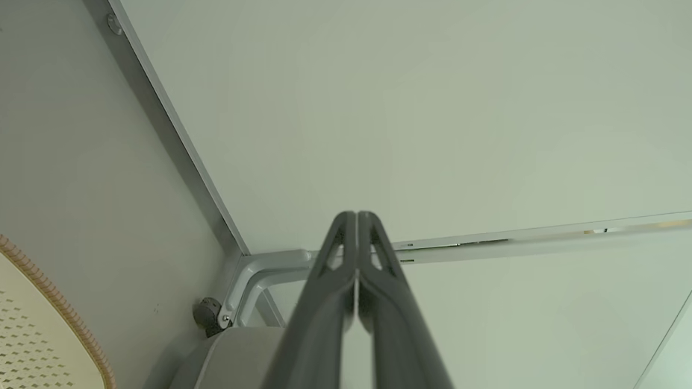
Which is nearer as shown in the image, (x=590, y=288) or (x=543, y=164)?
(x=543, y=164)

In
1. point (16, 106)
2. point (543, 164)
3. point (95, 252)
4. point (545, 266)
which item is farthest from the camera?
point (545, 266)

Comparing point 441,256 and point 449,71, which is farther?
point 441,256

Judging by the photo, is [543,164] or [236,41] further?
[543,164]

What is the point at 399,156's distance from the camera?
0.747 m

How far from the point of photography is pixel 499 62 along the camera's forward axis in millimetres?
620

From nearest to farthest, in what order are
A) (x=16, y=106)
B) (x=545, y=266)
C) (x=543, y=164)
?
(x=16, y=106) → (x=543, y=164) → (x=545, y=266)

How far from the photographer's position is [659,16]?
552 millimetres

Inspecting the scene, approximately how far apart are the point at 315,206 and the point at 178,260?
321 mm

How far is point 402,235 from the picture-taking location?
0.879 m

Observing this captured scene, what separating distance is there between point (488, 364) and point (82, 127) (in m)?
1.277

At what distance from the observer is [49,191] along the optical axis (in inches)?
20.47

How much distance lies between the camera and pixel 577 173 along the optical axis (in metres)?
0.742

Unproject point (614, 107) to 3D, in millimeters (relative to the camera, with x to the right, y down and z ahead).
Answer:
(481, -156, 648)

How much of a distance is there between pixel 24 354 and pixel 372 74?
0.624m

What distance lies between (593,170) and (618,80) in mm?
190

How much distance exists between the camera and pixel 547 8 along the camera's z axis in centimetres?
56.3

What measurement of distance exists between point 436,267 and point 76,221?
76.7 cm

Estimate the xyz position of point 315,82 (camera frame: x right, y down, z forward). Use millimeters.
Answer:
(-54, -201, 662)

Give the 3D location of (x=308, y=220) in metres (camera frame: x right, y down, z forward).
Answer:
(-0.087, 0.063, 0.869)

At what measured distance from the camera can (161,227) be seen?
746 mm

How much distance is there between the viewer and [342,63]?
639mm

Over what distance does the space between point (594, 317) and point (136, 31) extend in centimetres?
128.7
